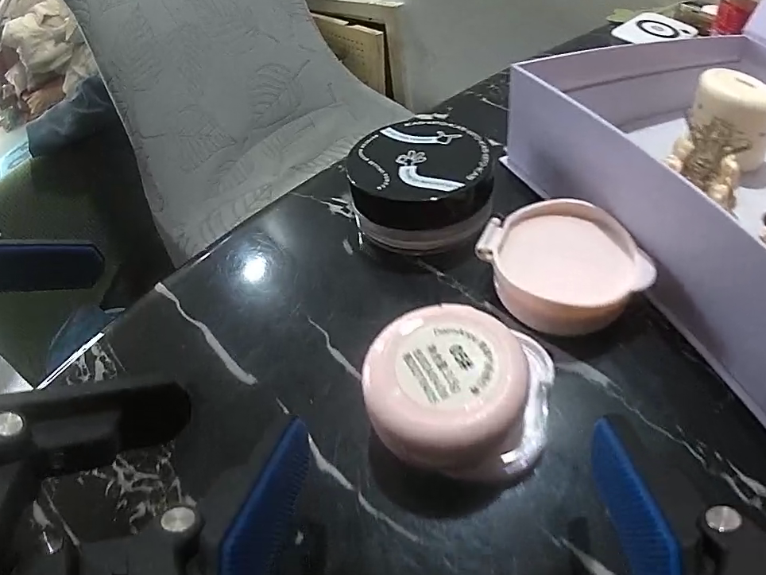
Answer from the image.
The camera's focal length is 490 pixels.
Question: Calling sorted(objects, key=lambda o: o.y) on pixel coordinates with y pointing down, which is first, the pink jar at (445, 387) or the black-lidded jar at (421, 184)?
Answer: the black-lidded jar

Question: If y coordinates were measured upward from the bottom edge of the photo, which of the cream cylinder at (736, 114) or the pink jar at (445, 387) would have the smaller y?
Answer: the pink jar

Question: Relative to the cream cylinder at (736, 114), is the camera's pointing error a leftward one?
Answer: yes

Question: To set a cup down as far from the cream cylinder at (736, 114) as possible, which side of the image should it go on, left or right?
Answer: left

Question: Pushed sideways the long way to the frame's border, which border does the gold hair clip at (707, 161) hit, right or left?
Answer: left

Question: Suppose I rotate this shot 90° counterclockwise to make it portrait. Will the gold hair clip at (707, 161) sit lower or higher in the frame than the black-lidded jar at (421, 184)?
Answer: higher

